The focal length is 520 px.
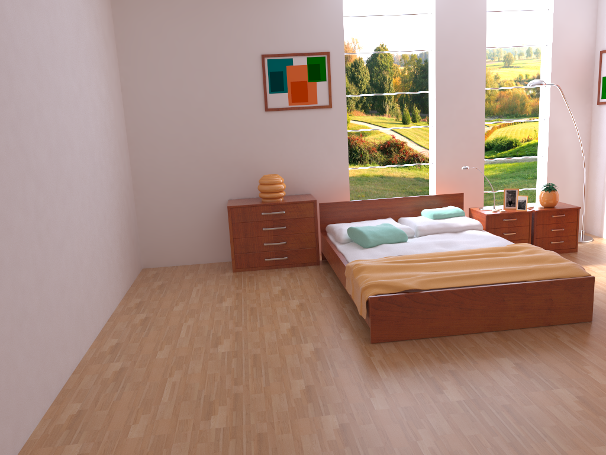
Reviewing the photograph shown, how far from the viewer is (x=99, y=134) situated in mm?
3944

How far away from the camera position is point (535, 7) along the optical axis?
267 inches

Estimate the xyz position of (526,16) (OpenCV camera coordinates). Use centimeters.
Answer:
(291, -274, 682)

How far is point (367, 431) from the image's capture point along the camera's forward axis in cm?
229

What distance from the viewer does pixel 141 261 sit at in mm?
5132

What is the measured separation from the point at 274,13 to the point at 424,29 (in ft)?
9.68

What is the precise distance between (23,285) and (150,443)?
0.94 metres

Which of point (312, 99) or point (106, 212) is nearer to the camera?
point (106, 212)

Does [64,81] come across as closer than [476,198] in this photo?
Yes

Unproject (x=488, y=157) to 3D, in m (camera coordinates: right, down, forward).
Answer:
(2.57, -0.96, 7.27)

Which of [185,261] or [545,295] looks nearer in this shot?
[545,295]

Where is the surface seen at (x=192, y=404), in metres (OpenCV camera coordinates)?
(-0.55, 0.87, 2.59)

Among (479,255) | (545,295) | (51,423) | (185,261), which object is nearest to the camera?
(51,423)

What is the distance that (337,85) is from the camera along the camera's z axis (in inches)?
198

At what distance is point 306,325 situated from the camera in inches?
138

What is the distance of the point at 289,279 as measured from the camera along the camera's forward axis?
4527 mm

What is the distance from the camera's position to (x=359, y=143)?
7265 millimetres

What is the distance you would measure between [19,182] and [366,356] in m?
2.02

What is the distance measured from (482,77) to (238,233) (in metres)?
2.83

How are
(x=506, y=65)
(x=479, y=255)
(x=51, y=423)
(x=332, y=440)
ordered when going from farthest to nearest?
(x=506, y=65), (x=479, y=255), (x=51, y=423), (x=332, y=440)

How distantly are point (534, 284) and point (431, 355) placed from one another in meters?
0.82

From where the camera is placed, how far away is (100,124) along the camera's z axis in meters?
4.00

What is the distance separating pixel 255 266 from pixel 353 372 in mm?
2194
